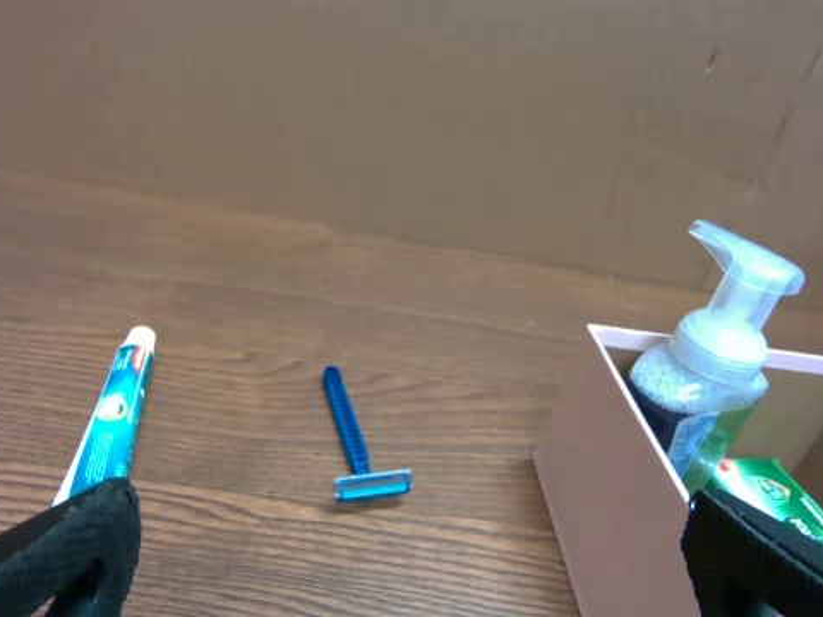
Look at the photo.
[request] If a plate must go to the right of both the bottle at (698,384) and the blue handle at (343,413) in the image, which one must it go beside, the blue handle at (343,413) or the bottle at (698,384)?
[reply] The bottle
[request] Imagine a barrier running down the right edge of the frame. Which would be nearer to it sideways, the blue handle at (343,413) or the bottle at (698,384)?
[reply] The bottle
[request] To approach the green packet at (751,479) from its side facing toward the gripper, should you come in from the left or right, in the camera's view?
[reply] Left
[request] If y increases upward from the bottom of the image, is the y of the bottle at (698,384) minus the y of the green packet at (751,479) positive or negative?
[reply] Positive
